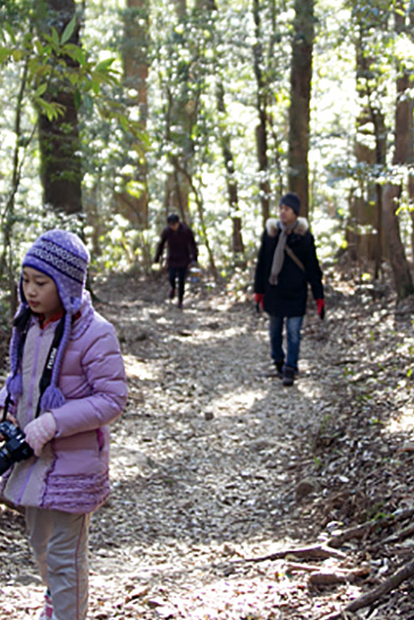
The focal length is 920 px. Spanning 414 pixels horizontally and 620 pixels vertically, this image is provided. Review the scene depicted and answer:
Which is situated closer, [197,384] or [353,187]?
[197,384]

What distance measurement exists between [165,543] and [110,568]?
0.60 metres

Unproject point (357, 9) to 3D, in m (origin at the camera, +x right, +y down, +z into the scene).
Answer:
(2.20, -4.38, 13.04)

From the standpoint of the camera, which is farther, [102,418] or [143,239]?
[143,239]

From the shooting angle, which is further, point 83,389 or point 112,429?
point 112,429

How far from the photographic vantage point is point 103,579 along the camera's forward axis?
16.4 feet

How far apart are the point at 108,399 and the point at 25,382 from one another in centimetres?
41

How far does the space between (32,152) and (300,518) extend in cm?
626

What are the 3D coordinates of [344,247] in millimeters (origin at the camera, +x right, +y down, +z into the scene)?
(3432, -1567, 22867)

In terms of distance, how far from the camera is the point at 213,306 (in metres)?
18.7

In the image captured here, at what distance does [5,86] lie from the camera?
2508cm

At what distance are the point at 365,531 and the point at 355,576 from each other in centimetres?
58

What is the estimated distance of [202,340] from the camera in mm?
14030

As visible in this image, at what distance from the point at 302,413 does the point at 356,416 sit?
3.76ft

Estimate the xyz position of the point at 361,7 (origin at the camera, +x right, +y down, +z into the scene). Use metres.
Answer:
(2.07, -4.05, 11.99)

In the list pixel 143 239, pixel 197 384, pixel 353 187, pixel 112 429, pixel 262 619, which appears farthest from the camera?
pixel 143 239

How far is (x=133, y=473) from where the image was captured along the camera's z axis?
23.4 ft

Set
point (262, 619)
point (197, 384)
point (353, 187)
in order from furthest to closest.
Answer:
point (353, 187) > point (197, 384) > point (262, 619)

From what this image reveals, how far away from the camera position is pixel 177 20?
2143 centimetres

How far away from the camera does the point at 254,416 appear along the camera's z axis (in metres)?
9.00

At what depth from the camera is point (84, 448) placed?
378cm

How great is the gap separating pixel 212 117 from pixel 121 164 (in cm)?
309

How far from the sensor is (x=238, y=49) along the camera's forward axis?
821 inches
